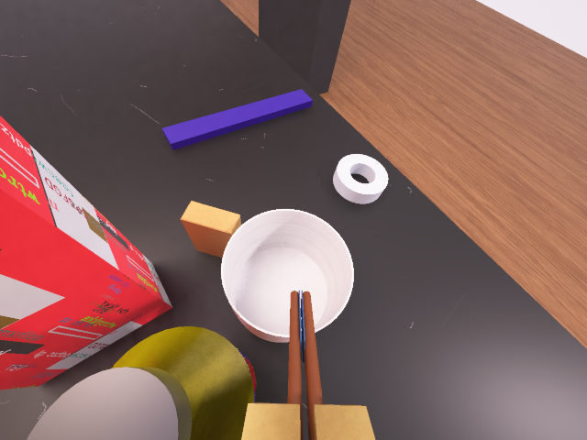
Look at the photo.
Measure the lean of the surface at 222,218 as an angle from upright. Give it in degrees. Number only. 90
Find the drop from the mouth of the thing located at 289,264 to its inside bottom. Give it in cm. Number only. 6.7
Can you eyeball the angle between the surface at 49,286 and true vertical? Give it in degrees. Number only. 0
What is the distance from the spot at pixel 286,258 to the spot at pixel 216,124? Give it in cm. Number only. 20.2
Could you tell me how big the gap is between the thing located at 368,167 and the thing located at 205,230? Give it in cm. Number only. 13.1
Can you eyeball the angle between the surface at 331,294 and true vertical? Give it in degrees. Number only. 4
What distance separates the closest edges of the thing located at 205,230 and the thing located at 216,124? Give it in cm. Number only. 12.7
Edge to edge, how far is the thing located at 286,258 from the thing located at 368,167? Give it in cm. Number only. 8.9
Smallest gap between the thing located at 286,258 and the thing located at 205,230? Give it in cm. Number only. 0.5
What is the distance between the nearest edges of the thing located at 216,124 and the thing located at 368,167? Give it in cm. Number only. 11.9
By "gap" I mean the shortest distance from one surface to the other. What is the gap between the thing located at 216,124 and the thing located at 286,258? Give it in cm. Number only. 17.0
